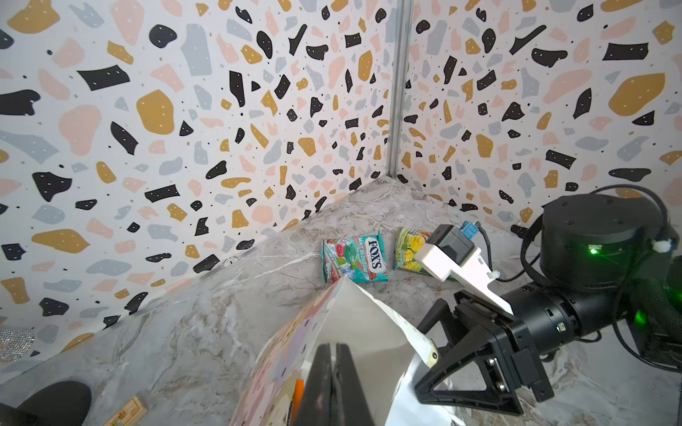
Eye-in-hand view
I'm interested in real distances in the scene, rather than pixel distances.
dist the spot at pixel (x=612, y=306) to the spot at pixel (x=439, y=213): 484 millimeters.
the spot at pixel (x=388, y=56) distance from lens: 672 millimeters.
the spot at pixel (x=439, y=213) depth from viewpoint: 677 millimeters.
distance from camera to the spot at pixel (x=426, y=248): 236 millimeters.
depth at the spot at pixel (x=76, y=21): 315 millimeters.
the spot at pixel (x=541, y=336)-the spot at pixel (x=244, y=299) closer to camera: The spot at pixel (x=541, y=336).
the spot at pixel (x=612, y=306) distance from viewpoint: 206 millimeters.
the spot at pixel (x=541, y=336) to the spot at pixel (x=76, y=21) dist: 638 millimeters.
